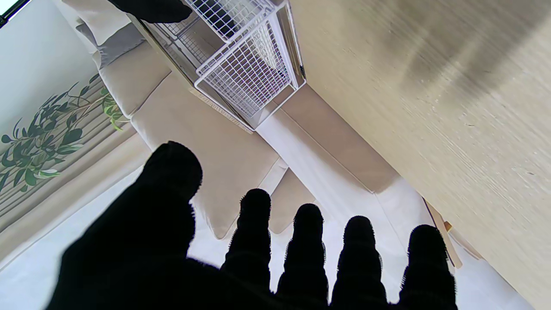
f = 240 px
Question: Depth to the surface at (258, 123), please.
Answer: approx. 0.532 m

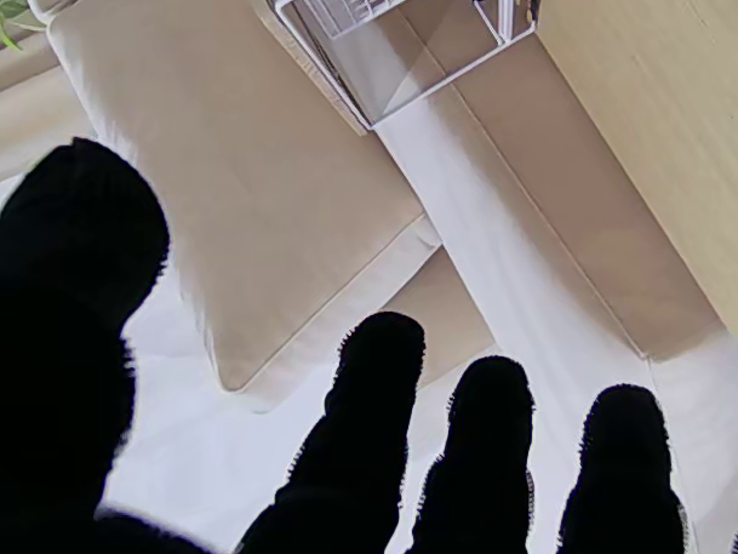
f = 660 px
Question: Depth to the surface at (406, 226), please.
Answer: approx. 0.578 m

